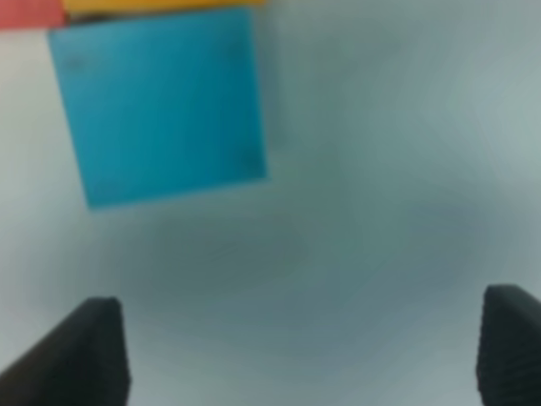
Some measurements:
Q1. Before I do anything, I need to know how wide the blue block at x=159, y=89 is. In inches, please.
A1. 1.5 inches

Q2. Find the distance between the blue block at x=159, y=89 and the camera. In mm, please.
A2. 129 millimetres

